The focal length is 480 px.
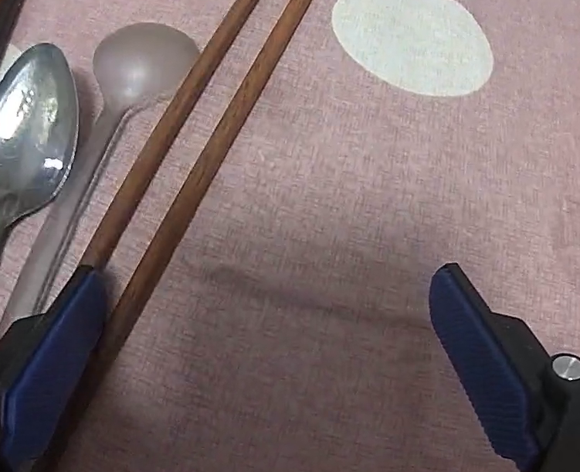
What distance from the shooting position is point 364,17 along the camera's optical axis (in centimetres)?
17.9

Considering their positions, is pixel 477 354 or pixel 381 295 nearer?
pixel 477 354

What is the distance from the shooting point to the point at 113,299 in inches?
4.82

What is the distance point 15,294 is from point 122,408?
0.143 ft

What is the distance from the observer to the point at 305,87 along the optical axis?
0.522ft

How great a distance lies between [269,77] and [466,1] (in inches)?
4.41

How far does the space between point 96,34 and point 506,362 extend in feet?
0.56

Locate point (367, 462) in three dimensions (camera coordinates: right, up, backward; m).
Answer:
(0.020, -0.060, -0.113)

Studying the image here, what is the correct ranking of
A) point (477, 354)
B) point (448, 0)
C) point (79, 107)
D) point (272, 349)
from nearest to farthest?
point (477, 354)
point (272, 349)
point (79, 107)
point (448, 0)

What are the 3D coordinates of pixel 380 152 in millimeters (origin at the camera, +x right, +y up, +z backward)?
(30, 27, -152)

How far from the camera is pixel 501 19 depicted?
19.1 cm

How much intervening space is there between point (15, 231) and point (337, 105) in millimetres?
112

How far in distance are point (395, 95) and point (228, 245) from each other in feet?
0.27

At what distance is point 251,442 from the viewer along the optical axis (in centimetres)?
11.2

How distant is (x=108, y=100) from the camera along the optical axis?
0.15 metres

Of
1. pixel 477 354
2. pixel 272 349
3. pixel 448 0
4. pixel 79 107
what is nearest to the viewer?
pixel 477 354

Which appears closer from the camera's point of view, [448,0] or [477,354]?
[477,354]

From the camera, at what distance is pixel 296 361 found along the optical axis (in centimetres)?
12.2

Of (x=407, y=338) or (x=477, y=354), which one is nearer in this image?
(x=477, y=354)

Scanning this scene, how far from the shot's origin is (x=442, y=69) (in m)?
0.17

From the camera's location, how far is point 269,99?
0.15 metres

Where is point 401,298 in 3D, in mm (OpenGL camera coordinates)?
(31, -18, -133)

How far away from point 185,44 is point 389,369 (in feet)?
0.42
